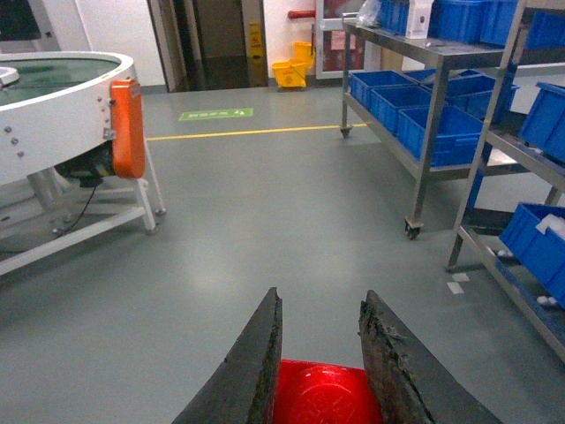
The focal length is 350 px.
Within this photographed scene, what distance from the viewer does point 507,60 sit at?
113.9 cm

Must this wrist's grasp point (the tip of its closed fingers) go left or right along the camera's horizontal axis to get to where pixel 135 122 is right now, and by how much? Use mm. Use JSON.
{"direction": "left", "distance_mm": 716}

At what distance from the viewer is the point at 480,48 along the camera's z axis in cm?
153.2

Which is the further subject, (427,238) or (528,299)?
(427,238)

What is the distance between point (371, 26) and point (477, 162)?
1.496m

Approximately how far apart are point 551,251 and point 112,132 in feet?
5.832

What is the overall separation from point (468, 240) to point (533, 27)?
85.3 centimetres

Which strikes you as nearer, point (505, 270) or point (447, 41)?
point (505, 270)

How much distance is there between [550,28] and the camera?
1.357m

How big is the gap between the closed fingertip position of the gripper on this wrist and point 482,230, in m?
1.648

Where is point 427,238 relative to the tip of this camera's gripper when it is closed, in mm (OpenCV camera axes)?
(737, 67, 1776)

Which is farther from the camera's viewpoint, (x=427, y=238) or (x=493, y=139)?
(x=427, y=238)

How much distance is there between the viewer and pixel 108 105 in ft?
5.080

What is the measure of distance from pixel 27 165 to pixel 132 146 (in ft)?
1.413

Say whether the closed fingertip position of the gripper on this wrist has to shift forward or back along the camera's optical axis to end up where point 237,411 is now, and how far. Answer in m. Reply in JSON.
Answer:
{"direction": "back", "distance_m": 0.040}

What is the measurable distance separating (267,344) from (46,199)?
2.311 m

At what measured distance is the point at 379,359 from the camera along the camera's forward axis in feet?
0.265

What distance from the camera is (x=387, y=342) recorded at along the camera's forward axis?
0.246ft

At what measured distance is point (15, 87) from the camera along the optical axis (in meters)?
1.645

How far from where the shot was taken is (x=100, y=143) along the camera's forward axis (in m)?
1.537

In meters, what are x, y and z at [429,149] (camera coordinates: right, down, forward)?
(0.641, -0.323, 1.589)

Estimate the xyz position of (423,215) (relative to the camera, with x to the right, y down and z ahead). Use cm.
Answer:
(79.3, -3.0, 205.8)

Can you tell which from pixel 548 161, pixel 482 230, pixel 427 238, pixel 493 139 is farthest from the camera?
pixel 427 238

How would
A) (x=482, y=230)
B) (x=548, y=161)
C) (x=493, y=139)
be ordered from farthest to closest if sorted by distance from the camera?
(x=482, y=230)
(x=493, y=139)
(x=548, y=161)

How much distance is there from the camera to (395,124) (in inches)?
79.75

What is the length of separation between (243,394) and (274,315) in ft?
0.071

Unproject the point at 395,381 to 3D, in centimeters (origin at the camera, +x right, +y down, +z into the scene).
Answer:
(2.2, 3.3, 7.2)
